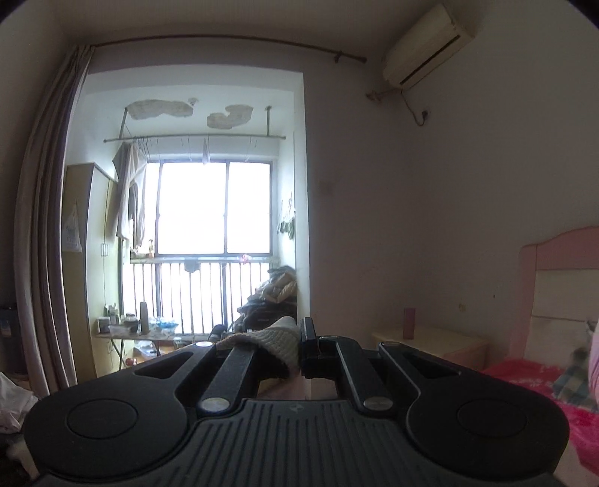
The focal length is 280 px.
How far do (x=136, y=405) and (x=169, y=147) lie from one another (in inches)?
134.69

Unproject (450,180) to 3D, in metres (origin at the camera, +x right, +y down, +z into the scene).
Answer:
(0.932, -0.482, 1.511)

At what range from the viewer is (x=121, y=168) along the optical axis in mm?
2099

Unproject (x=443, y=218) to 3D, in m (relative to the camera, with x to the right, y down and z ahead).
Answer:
(0.899, -0.245, 1.584)

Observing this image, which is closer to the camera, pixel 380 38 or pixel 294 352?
pixel 294 352

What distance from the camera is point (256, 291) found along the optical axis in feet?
7.491

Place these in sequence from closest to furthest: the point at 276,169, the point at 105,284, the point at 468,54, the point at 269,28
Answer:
the point at 468,54 → the point at 269,28 → the point at 105,284 → the point at 276,169

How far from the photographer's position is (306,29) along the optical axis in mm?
1560

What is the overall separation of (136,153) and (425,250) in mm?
2651

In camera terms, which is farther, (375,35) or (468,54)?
(375,35)

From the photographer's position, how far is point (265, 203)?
3417 millimetres

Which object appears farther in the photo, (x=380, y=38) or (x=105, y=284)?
(x=105, y=284)

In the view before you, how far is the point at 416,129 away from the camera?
5.820 feet

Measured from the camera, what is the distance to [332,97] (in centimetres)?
179.6

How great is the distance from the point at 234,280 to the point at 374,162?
2111mm

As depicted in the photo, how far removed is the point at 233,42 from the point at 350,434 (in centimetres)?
233.2

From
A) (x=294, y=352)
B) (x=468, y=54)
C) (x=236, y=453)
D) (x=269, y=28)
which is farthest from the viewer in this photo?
(x=269, y=28)

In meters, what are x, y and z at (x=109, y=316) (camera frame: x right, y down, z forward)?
(-1.548, 0.475, 1.895)

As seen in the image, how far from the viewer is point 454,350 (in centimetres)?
111.8

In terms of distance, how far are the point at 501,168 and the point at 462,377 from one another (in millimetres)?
1540

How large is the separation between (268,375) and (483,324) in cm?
155.9

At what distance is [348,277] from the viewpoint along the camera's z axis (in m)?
1.712

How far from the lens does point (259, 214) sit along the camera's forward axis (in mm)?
3385
